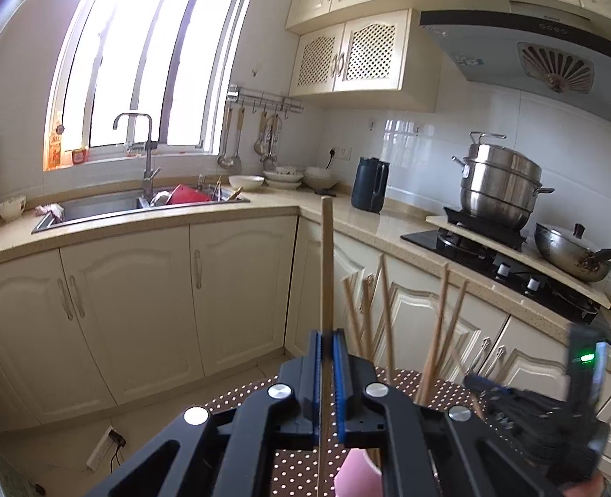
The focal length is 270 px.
- Estimate the camera's range to the spot at (412, 391). Use inches. Leave out the unit.
= 13.3
- Range to the dotted table near (286, 493) (inches)? Leave out the unit.
= 7.4
- Identify the one closer to the camera: the pink cup near (360, 485) or the spot at (172, 156).
= pink cup near (360, 485)
- Quick one: depth of the sink near (104, 206) (inches)? Leave out the unit.
= 36.7
